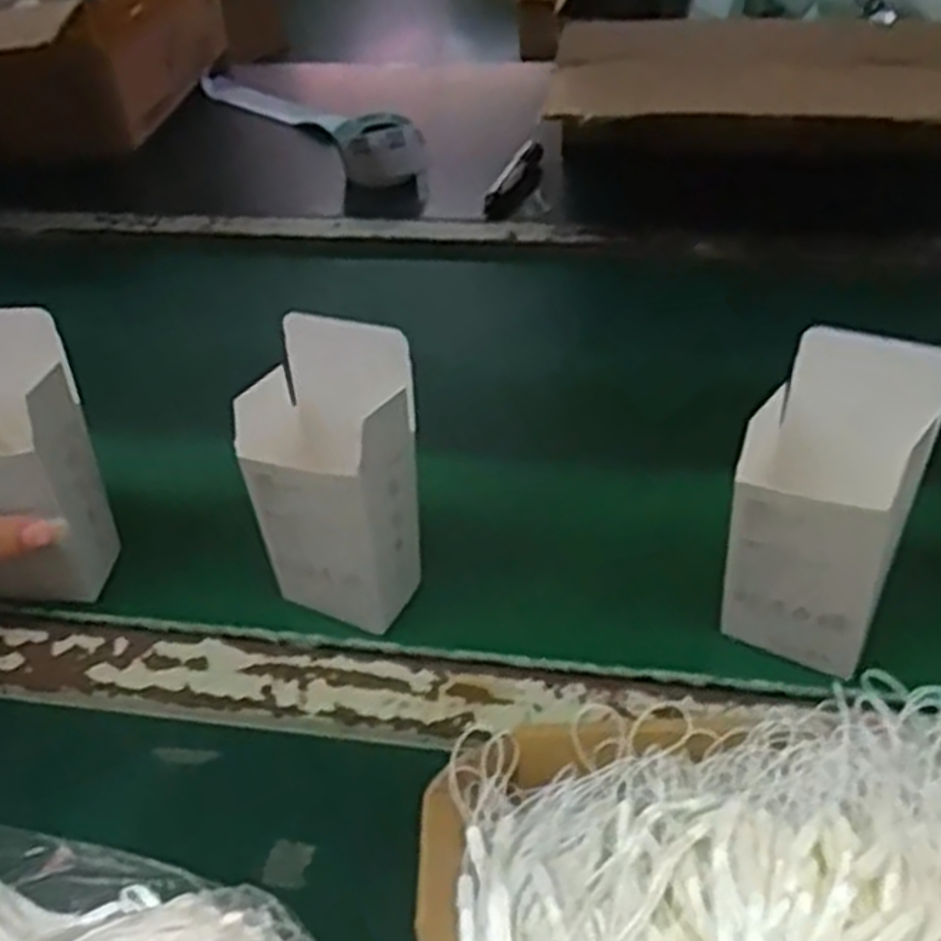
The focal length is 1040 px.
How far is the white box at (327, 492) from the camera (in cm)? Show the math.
Edges: (321, 315), (333, 618)
True size: about 14.5 cm
Apparent size = sqrt((333 - 321)^2 + (618 - 315)^2) = 303 px
Distance = focal length * true size / apparent size = 1040 * 14.5 / 303 = 49.8 cm
